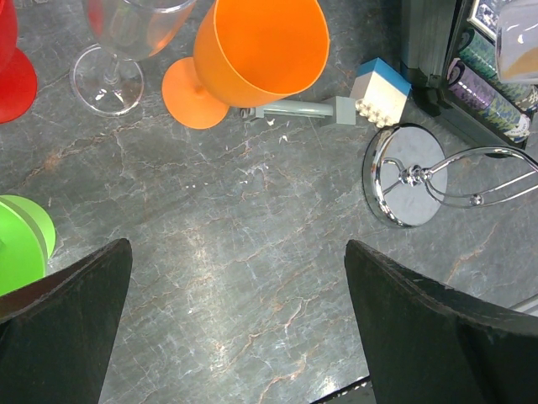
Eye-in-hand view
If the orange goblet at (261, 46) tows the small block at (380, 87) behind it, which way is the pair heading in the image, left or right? Left.
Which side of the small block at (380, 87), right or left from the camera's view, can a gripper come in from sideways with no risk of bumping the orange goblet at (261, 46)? Right.
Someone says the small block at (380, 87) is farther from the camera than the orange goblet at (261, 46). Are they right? Yes.
